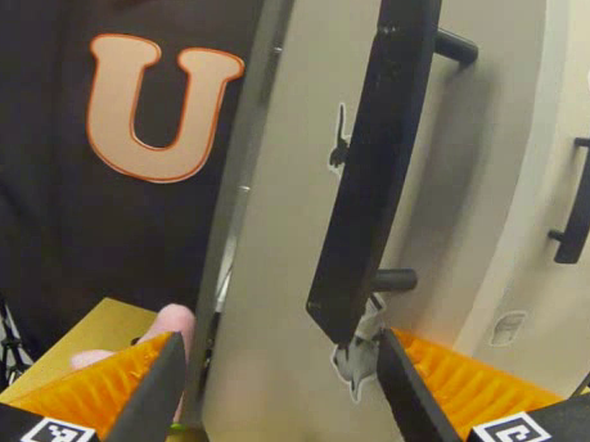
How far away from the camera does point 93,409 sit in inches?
3.73

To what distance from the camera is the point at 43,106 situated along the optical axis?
2.233 feet

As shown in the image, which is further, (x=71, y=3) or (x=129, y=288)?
(x=129, y=288)

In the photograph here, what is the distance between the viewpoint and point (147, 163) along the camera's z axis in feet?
2.506

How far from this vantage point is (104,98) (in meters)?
0.703

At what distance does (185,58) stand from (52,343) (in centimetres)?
82.8

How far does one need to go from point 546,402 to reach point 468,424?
25 millimetres

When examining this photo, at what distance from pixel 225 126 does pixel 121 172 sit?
23.8 centimetres

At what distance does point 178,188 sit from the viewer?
78.4cm

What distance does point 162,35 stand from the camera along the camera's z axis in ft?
2.221

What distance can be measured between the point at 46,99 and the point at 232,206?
0.607 m

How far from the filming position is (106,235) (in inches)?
32.06

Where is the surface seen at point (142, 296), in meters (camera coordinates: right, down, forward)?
(-0.341, 0.206, 0.882)

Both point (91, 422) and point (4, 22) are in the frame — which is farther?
point (4, 22)

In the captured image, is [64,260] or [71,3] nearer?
[71,3]

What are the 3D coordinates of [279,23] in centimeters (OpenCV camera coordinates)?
(-1.2, -17.9, 29.5)

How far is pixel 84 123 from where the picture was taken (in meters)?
0.718

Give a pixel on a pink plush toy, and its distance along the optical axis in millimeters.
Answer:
(179, 318), 519 millimeters
